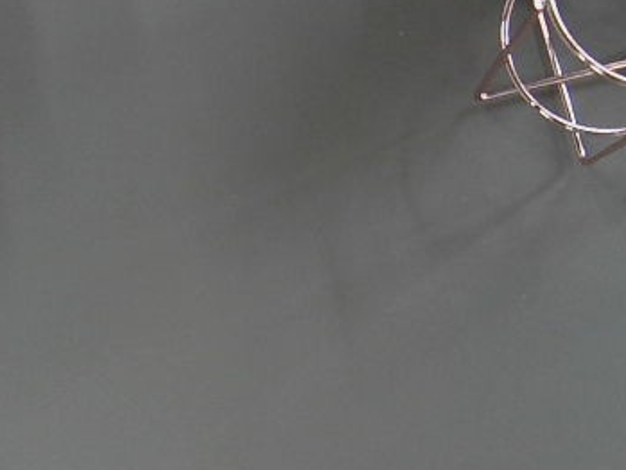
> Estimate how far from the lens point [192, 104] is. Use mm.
421 millimetres
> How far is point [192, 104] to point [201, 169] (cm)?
3.4 centimetres
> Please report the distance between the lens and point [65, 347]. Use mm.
401 millimetres
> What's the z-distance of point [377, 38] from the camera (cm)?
43.0 centimetres
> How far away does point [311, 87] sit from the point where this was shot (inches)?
16.7 inches
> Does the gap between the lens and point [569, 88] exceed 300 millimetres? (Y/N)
Y
